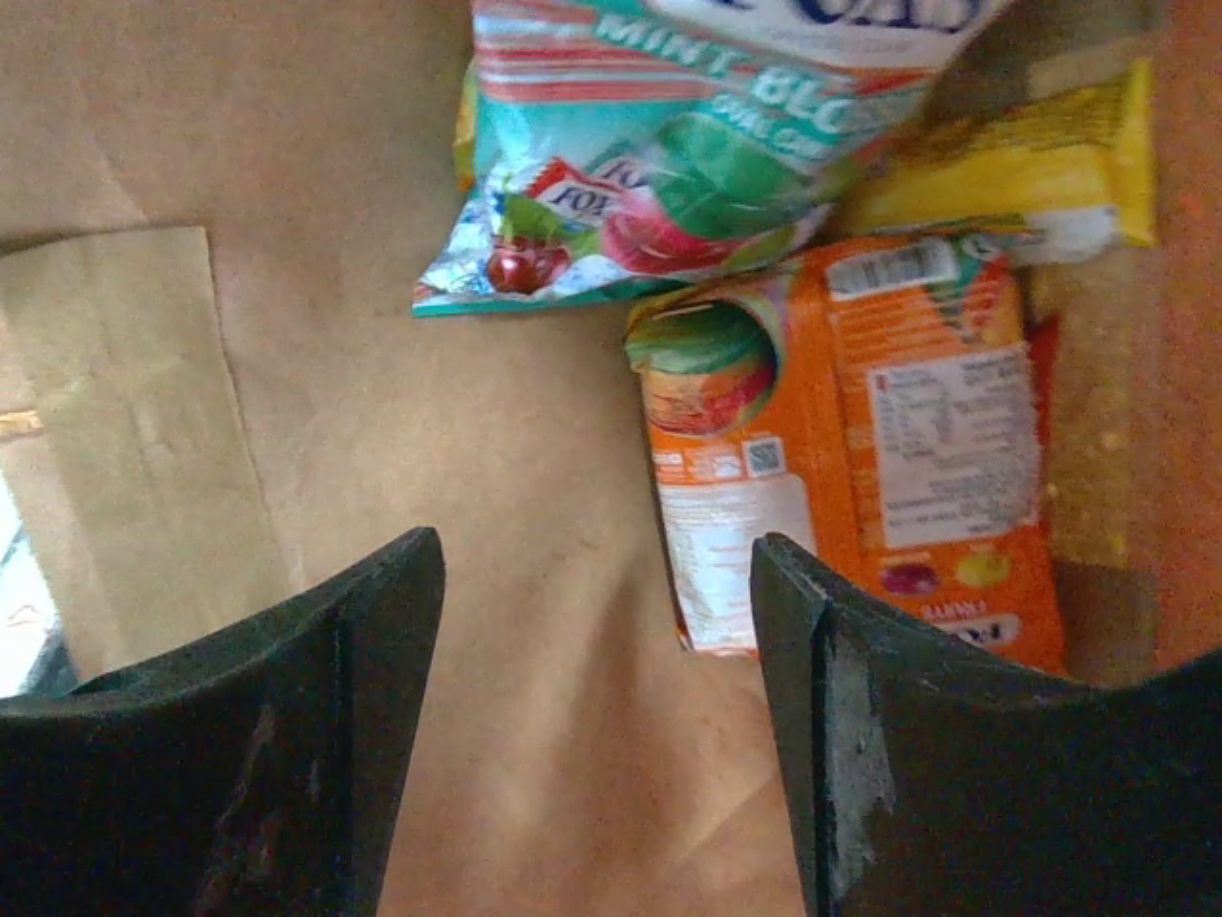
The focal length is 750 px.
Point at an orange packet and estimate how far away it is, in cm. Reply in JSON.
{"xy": [888, 449], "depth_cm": 24.2}
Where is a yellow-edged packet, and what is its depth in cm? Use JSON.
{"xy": [1062, 163], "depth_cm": 24.6}
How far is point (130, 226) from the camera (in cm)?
19.8
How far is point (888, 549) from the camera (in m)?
0.248
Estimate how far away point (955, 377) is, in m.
0.238
